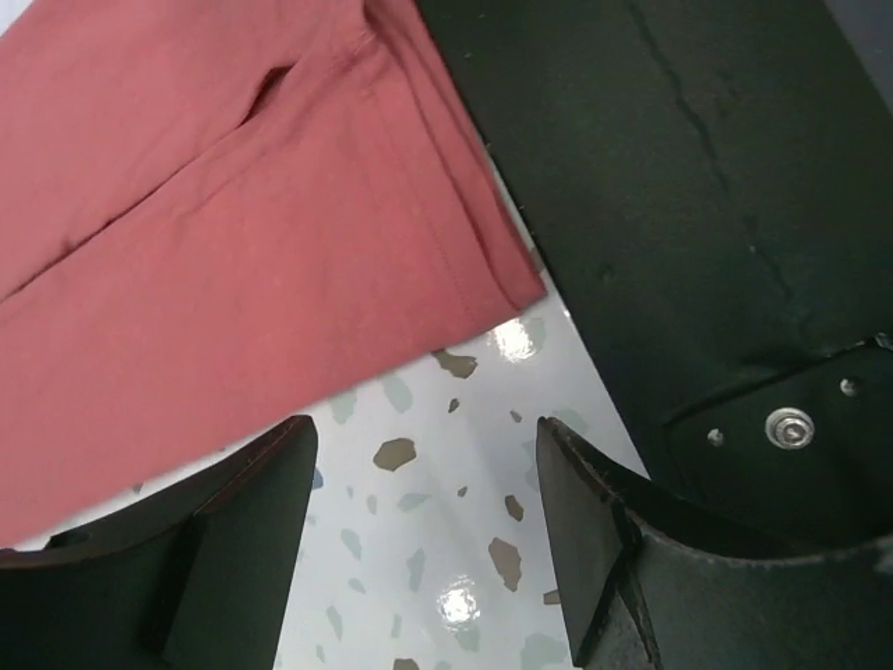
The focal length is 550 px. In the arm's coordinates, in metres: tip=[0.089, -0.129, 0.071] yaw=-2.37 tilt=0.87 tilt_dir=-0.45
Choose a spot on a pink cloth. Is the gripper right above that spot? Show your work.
Pink cloth: pixel (225, 254)
Spot straight below the gripper: (494, 397)
Offset right in the picture ≈ -0.128 m
Offset up in the picture ≈ 0.059 m
Picture right, in the arm's axes = (cos(yaw), sin(yaw)) = (cos(-2.37), sin(-2.37)) = (-0.717, -0.697)
Picture up, in the arm's axes = (-sin(yaw), cos(yaw)) = (0.697, -0.717)
Move = offset right × picture right + offset up × picture up = -0.128 × (-0.717, -0.697) + 0.059 × (0.697, -0.717) = (0.133, 0.047) m
New position = tip + move = (0.089, -0.129) + (0.133, 0.047) = (0.222, -0.082) m
Distance to move = √(0.133² + 0.047²) = 0.141 m
Lined up (within 0.02 m)? 0.141 ≥ 0.02, so no
